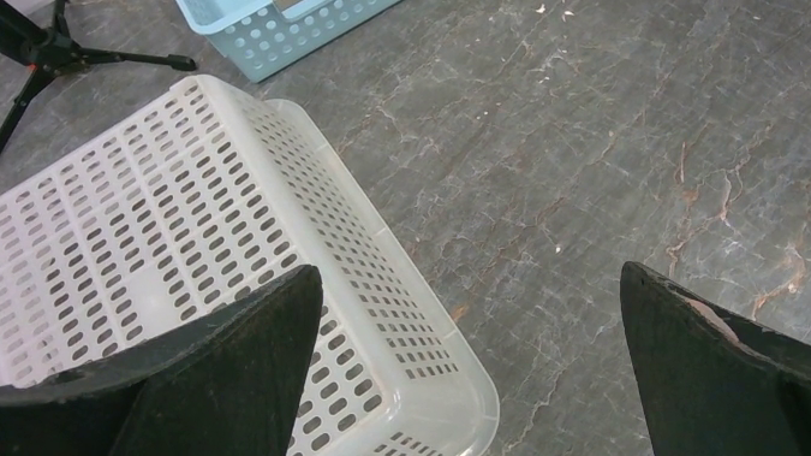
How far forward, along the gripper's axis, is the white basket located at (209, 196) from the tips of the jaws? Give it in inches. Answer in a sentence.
Ignoring sideways offset, the white basket located at (209, 196) is ahead of the fingertips along the gripper's pointing direction by 5.1 in.
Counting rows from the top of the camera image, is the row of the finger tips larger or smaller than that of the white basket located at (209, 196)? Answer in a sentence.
The row number is larger for the finger tips.
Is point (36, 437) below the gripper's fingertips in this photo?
Yes.
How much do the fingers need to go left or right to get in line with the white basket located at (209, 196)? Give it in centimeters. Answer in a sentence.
In the left-right direction, the white basket located at (209, 196) is displaced from the claw by 15.9 cm to the left.
